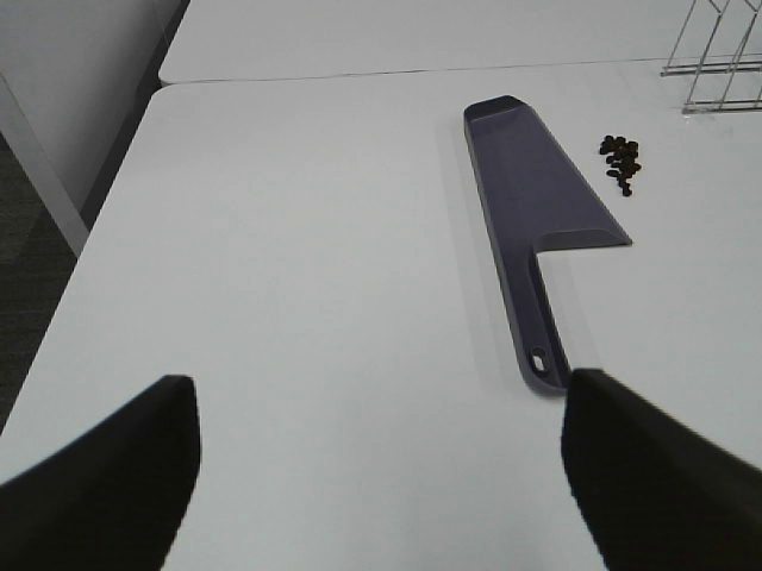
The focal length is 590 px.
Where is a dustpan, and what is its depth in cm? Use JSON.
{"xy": [537, 213], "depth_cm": 50.3}
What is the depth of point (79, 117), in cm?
60.9
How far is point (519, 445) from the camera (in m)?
0.37
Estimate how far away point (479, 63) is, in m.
0.68
